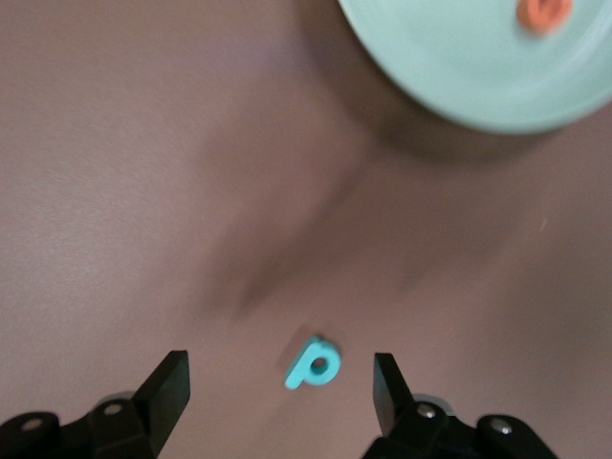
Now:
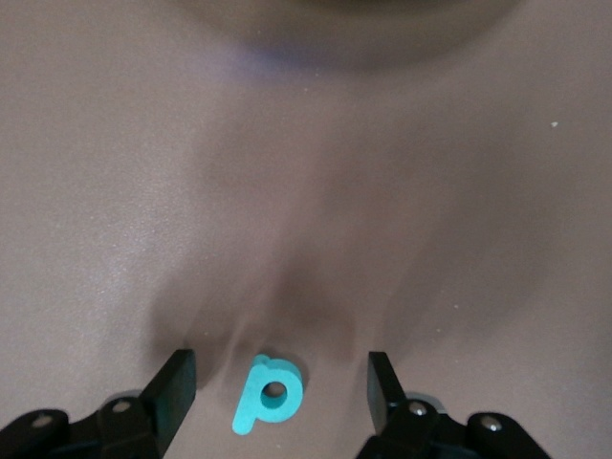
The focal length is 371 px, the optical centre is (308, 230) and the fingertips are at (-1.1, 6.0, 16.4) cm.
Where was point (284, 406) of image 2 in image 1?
[324, 375]
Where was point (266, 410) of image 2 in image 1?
[311, 375]
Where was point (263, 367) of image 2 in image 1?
[317, 346]
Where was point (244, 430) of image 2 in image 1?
[293, 386]
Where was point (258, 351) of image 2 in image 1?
[313, 334]
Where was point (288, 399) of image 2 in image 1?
[328, 370]
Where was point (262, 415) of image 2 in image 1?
[308, 378]
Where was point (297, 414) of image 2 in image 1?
[333, 381]
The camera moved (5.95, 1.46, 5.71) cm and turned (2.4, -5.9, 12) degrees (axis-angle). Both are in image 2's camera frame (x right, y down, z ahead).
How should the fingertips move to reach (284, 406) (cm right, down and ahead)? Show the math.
Same point in image 1: (324, 375)
Lens distortion: small
Without the rotation = (324, 375) rotated by (-2.4, 5.9, -12) degrees = (395, 385)
Parallax in x = 395 - 284 = 111 px
Pixels from centre = 395 - 308 = 87 px
Depth = (focal length * move right - pixels from centre * move ahead) / parallax = (371 * 5.95 - 87 * 5.71) / 111 = (2207.45 - 496.77) / 111 = 1710.68 / 111 = 15.4 cm
Right of the camera = (x - centre x) * depth / focal length = (284 - 308) * 15.4 / 371 = -1.0 cm
Down from the camera = (y - centre y) * depth / focal length = (406 - 230) * 15.4 / 371 = 7.3 cm
From the fingertips = (right, down, depth) - fingertips = (-1.0, 7.3, 15.4) - (-1.1, 6.0, 16.4) = (0.1, 1.3, -1.0) cm
Would the fingertips close on that exact spot? maybe
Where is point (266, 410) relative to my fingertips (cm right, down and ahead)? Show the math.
Same point in image 1: (311, 375)
Lens distortion: small
Without the rotation = (311, 375) rotated by (-2.4, 5.9, -12) degrees = (382, 387)
Parallax in x = 382 - 266 = 116 px
Pixels from centre = 382 - 308 = 74 px
Depth = (focal length * move right - pixels from centre * move ahead) / parallax = (371 * 5.95 - 74 * 5.71) / 116 = (2207.45 - 422.54) / 116 = 1784.91 / 116 = 15.4 cm
Right of the camera = (x - centre x) * depth / focal length = (266 - 308) * 15.4 / 371 = -1.7 cm
Down from the camera = (y - centre y) * depth / focal length = (410 - 230) * 15.4 / 371 = 7.5 cm
From the fingertips = (right, down, depth) - fingertips = (-1.7, 7.5, 15.4) - (-1.1, 6.0, 16.4) = (-0.6, 1.5, -1.0) cm
Would the fingertips close on that exact spot? maybe
